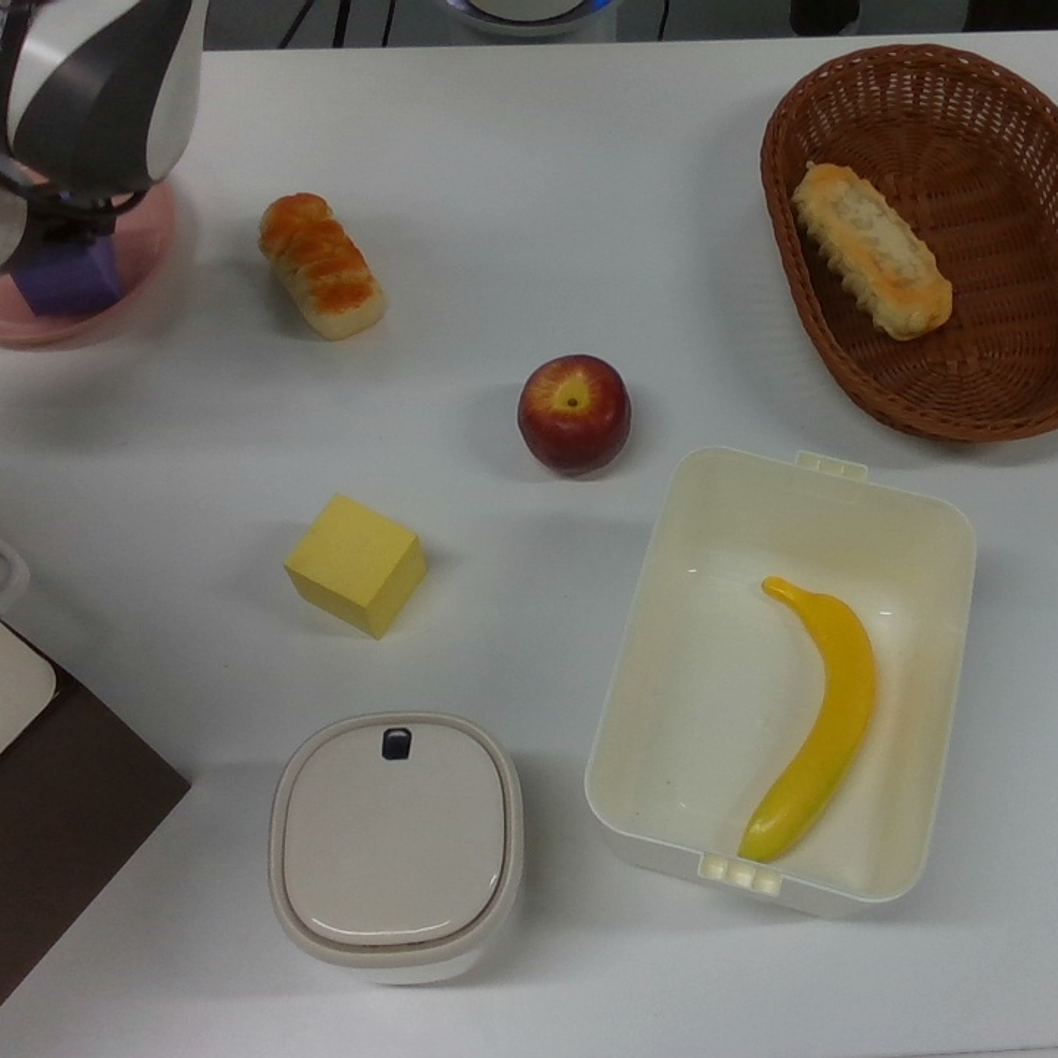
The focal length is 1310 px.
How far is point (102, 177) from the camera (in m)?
0.64
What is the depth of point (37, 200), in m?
0.79
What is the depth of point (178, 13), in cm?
63.4
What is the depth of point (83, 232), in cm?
88.5
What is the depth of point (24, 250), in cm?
78.3
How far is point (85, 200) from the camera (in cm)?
83.1
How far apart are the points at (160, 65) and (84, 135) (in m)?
0.05
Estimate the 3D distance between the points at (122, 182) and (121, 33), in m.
0.07
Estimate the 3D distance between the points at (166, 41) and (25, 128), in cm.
7.8
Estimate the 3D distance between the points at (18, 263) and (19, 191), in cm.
6.3
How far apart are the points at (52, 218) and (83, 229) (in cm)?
6.7
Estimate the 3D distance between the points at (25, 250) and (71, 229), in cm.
10.3
